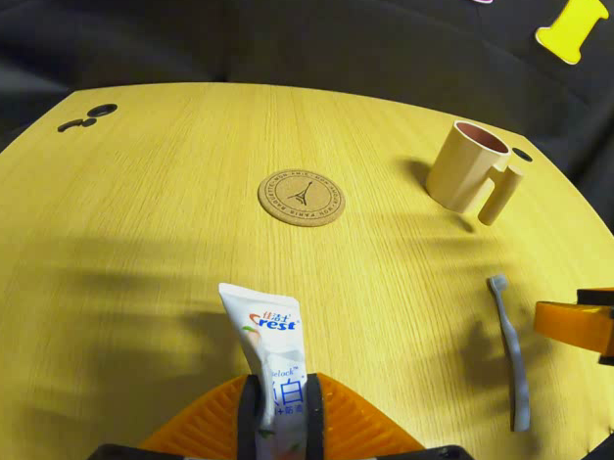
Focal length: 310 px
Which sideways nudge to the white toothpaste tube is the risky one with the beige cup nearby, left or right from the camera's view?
right
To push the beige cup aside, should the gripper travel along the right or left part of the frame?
right
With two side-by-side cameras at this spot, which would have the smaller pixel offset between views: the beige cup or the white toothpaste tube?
the beige cup
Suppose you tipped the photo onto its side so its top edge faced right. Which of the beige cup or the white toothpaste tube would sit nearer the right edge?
the beige cup
